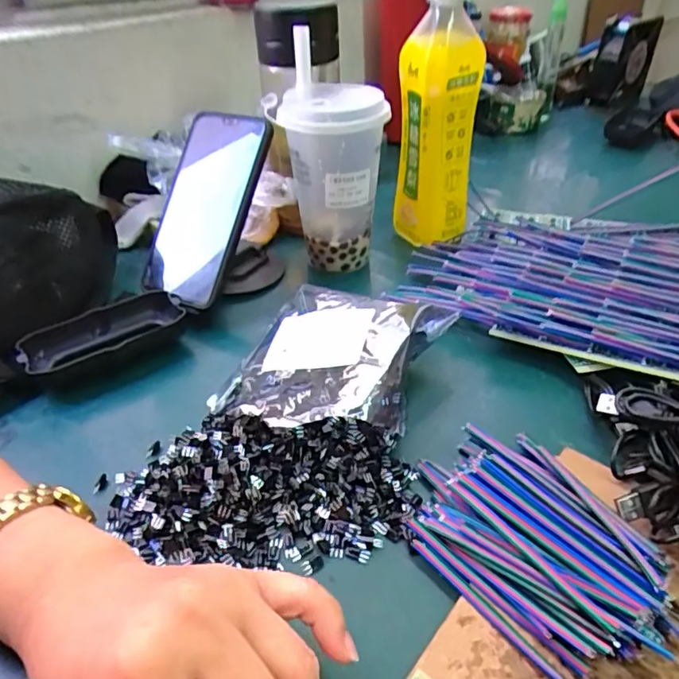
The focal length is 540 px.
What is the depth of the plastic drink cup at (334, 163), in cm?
45.8
